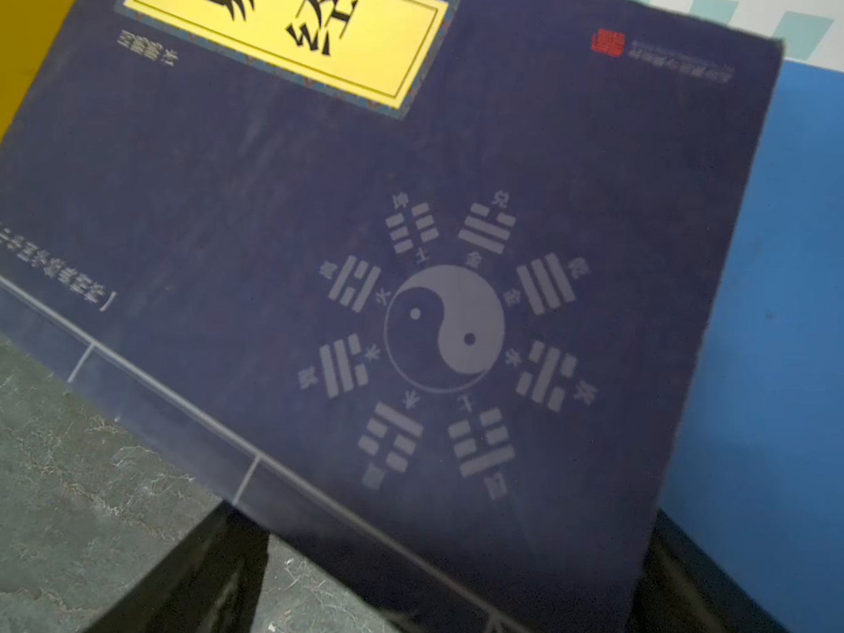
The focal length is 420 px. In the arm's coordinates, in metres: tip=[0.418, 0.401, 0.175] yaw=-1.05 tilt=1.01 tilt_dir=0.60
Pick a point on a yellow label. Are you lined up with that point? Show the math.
Yellow label: pixel (340, 27)
Going straight down, the gripper lands at: (431, 509)
Gap right in the picture ≈ -0.018 m
Gap up in the picture ≈ 0.101 m
Picture right, in the arm's axes = (cos(yaw), sin(yaw)) = (cos(-1.05), sin(-1.05)) = (0.498, -0.867)
Picture up, in the arm's axes = (-sin(yaw), cos(yaw)) = (0.867, 0.498)
Move = gap right × picture right + gap up × picture up = -0.018 × (0.498, -0.867) + 0.101 × (0.867, 0.498) = (0.079, 0.066) m
New position = tip + move = (0.418, 0.401) + (0.079, 0.066) = (0.497, 0.467) m
Length of the move = √(0.079² + 0.066²) = 0.103 m
Lined up (within 0.02 m)? 0.103 ≥ 0.02, so no
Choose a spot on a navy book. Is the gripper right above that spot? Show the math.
Navy book: pixel (348, 209)
Going straight down, the gripper lands at: (431, 509)
Gap right in the picture ≈ -0.015 m
Gap up in the picture ≈ 0.055 m
Picture right, in the arm's axes = (cos(yaw), sin(yaw)) = (cos(-1.05), sin(-1.05)) = (0.498, -0.867)
Picture up, in the arm's axes = (-sin(yaw), cos(yaw)) = (0.867, 0.498)
Move = gap right × picture right + gap up × picture up = -0.015 × (0.498, -0.867) + 0.055 × (0.867, 0.498) = (0.040, 0.040) m
New position = tip + move = (0.418, 0.401) + (0.040, 0.040) = (0.458, 0.441) m
Length of the move = √(0.040² + 0.040²) = 0.057 m
Lined up (within 0.02 m)? 0.057 ≥ 0.02, so no
